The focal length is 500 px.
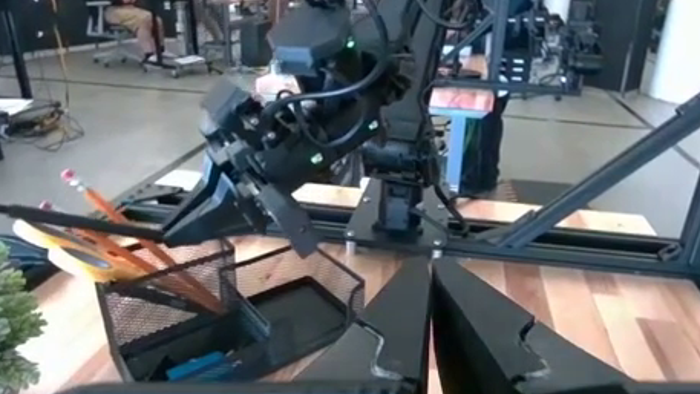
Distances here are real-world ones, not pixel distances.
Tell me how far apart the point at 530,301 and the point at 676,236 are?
24.7 centimetres

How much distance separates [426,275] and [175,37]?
17.752 ft

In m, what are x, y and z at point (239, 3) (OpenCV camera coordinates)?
(-1.025, -1.815, 4.758)

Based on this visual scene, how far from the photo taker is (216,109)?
41.1 centimetres

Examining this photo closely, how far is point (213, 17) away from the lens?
192.54 inches

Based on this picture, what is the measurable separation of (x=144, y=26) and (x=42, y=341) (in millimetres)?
4858

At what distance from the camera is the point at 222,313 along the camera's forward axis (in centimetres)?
46.2

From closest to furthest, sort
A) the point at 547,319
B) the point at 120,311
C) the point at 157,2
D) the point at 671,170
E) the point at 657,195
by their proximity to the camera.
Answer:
the point at 120,311 → the point at 547,319 → the point at 657,195 → the point at 671,170 → the point at 157,2

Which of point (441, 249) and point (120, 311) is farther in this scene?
point (441, 249)

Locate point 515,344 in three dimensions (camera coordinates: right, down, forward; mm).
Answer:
(22, 20, 65)

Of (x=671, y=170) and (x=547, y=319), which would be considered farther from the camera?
(x=671, y=170)

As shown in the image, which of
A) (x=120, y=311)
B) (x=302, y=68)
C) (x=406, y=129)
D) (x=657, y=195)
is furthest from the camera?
(x=657, y=195)

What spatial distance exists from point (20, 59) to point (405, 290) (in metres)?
4.638

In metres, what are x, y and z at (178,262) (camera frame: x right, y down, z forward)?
(-0.146, 0.057, 0.438)

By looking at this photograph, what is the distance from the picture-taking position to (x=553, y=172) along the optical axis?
3.007 meters

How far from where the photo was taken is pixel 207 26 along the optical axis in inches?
194.16

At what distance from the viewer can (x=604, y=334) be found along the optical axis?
47.7cm

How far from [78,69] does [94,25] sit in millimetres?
875

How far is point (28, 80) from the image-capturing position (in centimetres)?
404.6

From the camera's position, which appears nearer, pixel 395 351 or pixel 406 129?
pixel 395 351

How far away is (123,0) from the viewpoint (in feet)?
14.882

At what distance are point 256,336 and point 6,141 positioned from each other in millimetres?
3810

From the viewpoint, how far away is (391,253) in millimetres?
621
